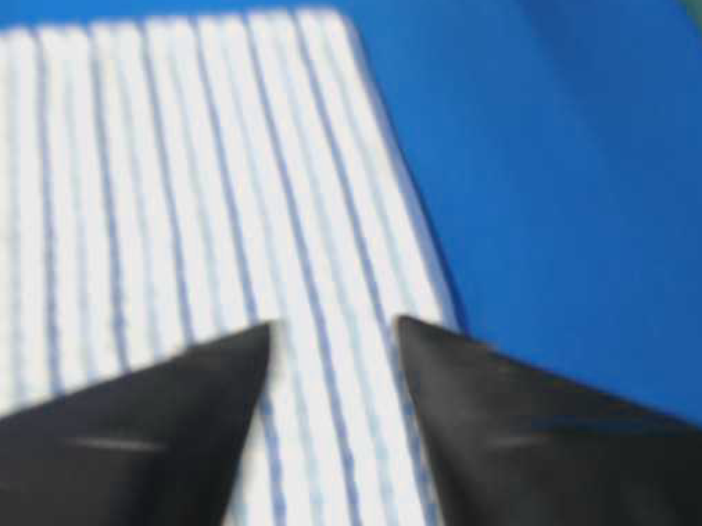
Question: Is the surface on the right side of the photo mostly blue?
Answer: Yes, the surface on the right side is mostly blue.

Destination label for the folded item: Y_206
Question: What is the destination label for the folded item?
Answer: Y_206

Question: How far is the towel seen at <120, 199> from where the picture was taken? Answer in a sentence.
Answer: The distance from the camera to the towel seen at <120, 199> is 0.393 metres.

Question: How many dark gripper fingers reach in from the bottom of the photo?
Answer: There are two dark gripper fingers.

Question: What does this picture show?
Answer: A white cloth with blue stripes lies on a blue surface, with two blurry dark gripper fingers in front of it.

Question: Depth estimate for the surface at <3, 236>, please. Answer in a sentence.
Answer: The depth of the surface at <3, 236> is 0.376 metres.

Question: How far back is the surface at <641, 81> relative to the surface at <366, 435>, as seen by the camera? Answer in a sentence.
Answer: The depth gap between the surface at <366, 435> and the farther surface at <641, 81> is 0.137 metres.

